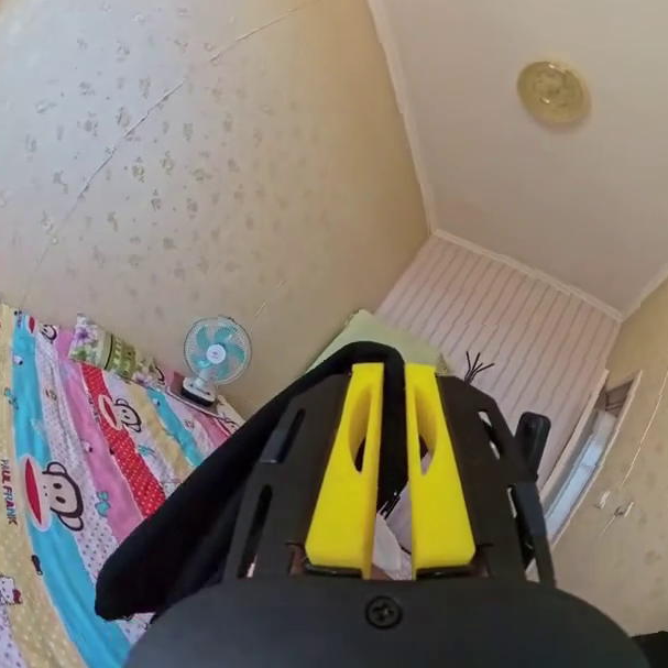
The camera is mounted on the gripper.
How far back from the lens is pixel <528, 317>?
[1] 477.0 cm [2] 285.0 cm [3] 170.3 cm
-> [2] 285.0 cm
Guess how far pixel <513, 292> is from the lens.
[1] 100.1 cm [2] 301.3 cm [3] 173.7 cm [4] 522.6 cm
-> [2] 301.3 cm
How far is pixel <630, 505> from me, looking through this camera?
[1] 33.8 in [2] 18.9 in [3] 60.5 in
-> [1] 33.8 in
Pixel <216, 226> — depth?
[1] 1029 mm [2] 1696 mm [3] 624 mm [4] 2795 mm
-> [2] 1696 mm
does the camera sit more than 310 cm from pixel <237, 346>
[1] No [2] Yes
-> [1] No
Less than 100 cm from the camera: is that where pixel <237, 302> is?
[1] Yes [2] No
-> [2] No
